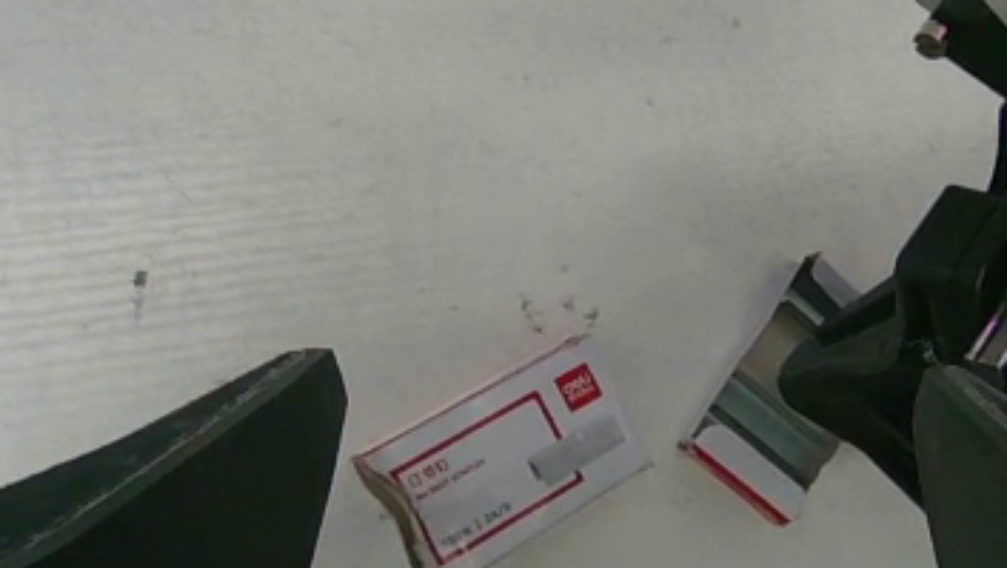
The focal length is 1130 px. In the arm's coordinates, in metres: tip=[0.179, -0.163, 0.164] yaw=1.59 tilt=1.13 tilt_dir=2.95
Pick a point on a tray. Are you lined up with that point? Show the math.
Tray: at (754, 426)
Going straight down, the gripper lands at: (413, 429)
Offset right in the image ≈ 0.096 m
Offset up in the image ≈ 0.004 m
Image right, in the arm's axes = (cos(yaw), sin(yaw)) = (cos(1.59), sin(1.59)) = (-0.019, 1.000)
Image up, in the arm's axes = (-sin(yaw), cos(yaw)) = (-1.000, -0.019)
Move = offset right × image right + offset up × image up = 0.096 × (-0.019, 1.000) + 0.004 × (-1.000, -0.019) = (-0.006, 0.096) m
Goal = tip + move = (0.179, -0.163) + (-0.006, 0.096) = (0.173, -0.067) m
Distance to move = √((-0.006)² + 0.096²) = 0.096 m
Lined up (within 0.02 m)? 0.096 ≥ 0.02, so no
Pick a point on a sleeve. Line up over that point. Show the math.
Sleeve: at (503, 466)
Going straight down, the gripper lands at: (413, 429)
Offset right in the image ≈ 0.023 m
Offset up in the image ≈ -0.008 m
Image right, in the arm's axes = (cos(yaw), sin(yaw)) = (cos(1.59), sin(1.59)) = (-0.019, 1.000)
Image up, in the arm's axes = (-sin(yaw), cos(yaw)) = (-1.000, -0.019)
Move = offset right × image right + offset up × image up = 0.023 × (-0.019, 1.000) + (-0.008) × (-1.000, -0.019) = (0.008, 0.023) m
Goal = tip + move = (0.179, -0.163) + (0.008, 0.023) = (0.187, -0.140) m
Distance to move = √(0.008² + 0.023²) = 0.024 m
Already lined up (within 0.02 m)? 0.024 ≥ 0.02, so no
